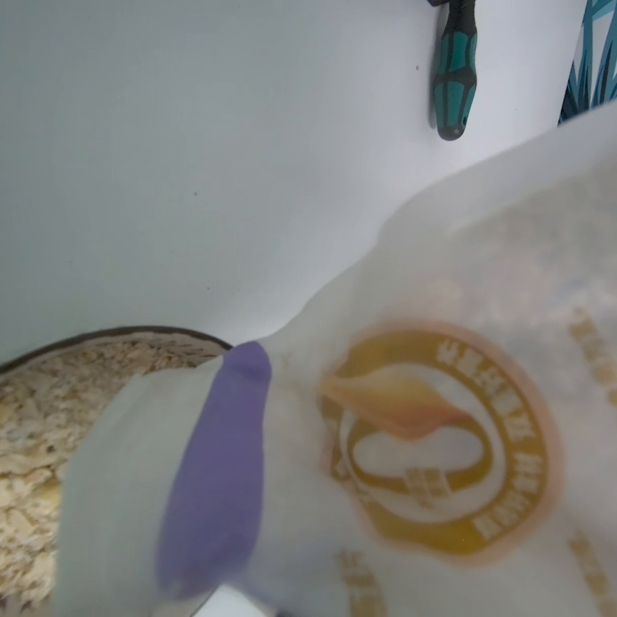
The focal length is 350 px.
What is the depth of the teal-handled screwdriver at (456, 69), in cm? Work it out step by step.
Actual size ≈ 2.8 cm
Edge pixels: (437, 66), (476, 72)
Size in the image = √((476 - 437)² + (72 - 66)²) = 39 px
Depth = focal length · actual size / size in the image = 350 · 2.8 / 39 = 25.1 cm
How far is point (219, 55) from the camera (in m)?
0.14
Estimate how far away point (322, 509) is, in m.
0.07
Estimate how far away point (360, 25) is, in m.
0.20
